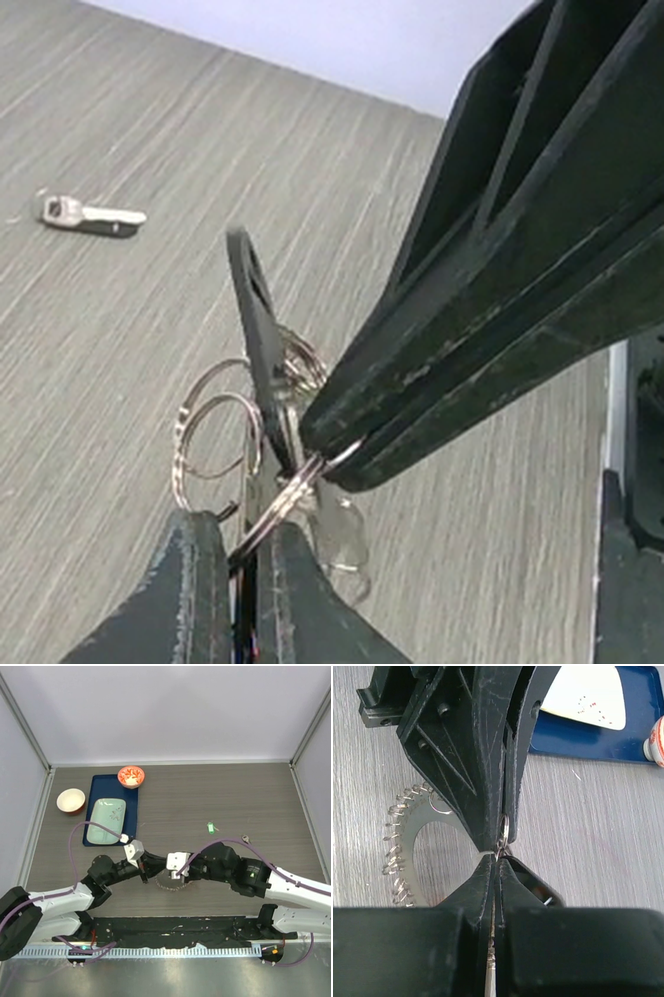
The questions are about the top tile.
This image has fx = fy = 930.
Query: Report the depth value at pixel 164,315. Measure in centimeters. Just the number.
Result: 44.4
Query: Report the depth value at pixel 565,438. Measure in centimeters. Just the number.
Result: 44.6
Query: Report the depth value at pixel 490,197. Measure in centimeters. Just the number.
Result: 14.0
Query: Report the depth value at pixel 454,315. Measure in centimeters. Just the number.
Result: 12.8
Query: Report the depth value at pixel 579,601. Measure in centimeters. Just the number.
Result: 37.0
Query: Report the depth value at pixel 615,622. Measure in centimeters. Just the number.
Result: 36.5
